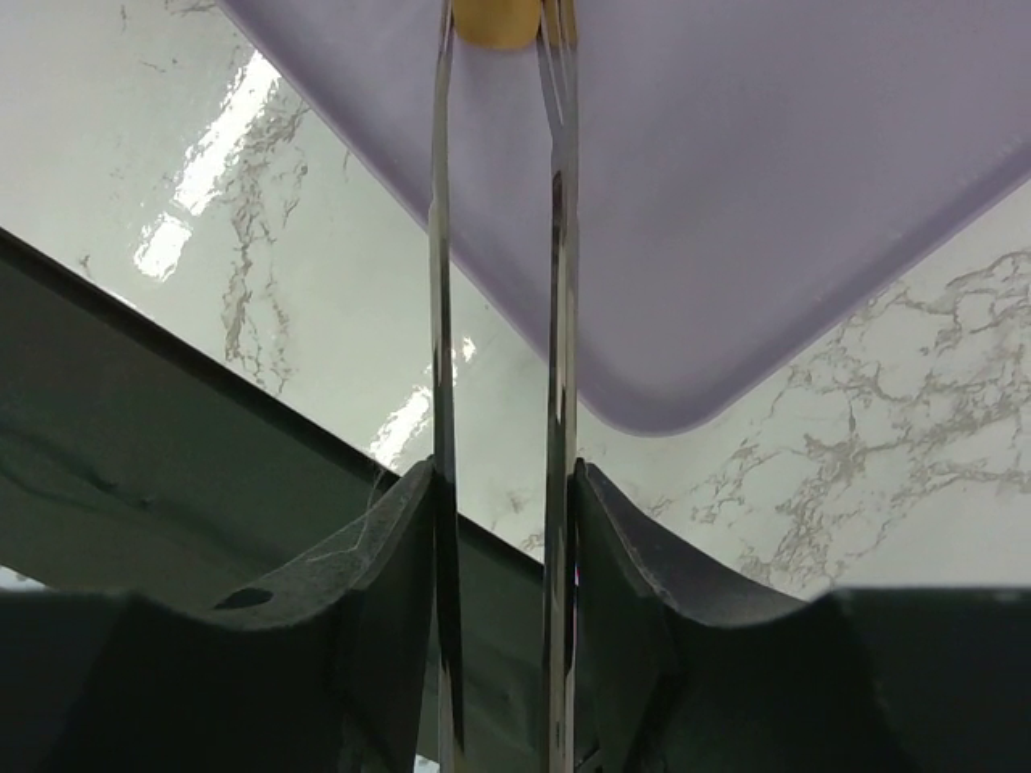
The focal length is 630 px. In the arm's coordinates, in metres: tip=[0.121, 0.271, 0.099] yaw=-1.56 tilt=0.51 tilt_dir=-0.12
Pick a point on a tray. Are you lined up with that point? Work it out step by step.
Tray: pixel (782, 152)
Spot straight below the gripper: (489, 357)
Offset right in the image ≈ 0.100 m
Offset up in the image ≈ 0.071 m
Image right, in the arm's axes = (cos(yaw), sin(yaw)) = (cos(-1.56), sin(-1.56)) = (0.011, -1.000)
Image up, in the arm's axes = (-sin(yaw), cos(yaw)) = (1.000, 0.011)
Move = offset right × image right + offset up × image up = 0.100 × (0.011, -1.000) + 0.071 × (1.000, 0.011) = (0.072, -0.099) m
Goal = tip + move = (0.121, 0.271) + (0.072, -0.099) = (0.193, 0.172) m
Length of the move = √(0.072² + (-0.099)²) = 0.122 m
Lined up (within 0.02 m)? 0.122 ≥ 0.02, so no
